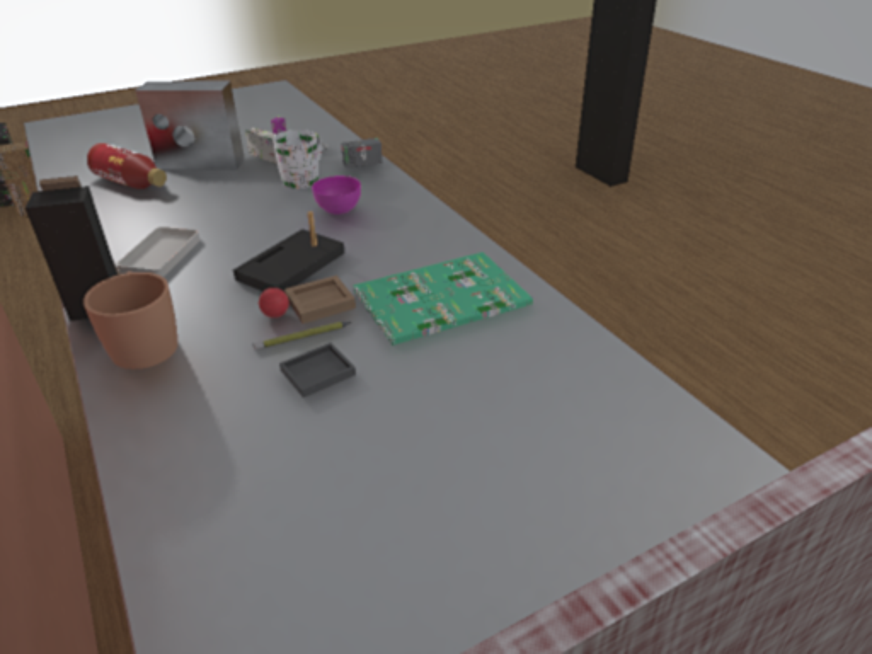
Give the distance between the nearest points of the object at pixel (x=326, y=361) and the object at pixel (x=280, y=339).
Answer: around 37 mm
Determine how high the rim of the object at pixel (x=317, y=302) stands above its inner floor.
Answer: around 8 mm
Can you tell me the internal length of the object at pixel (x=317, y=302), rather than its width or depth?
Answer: around 60 mm
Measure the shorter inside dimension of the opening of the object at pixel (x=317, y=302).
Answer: around 51 mm
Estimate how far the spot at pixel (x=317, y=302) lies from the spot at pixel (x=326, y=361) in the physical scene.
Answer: around 128 mm
